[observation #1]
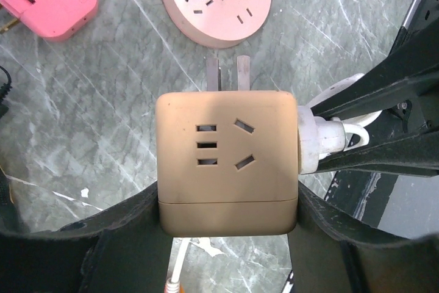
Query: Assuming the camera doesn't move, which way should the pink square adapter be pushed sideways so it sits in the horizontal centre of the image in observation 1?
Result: right
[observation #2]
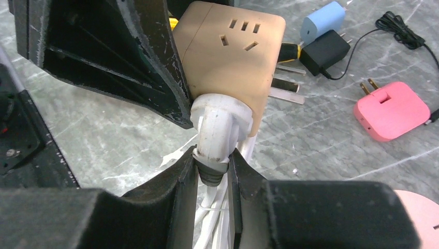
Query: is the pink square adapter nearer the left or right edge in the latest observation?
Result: right
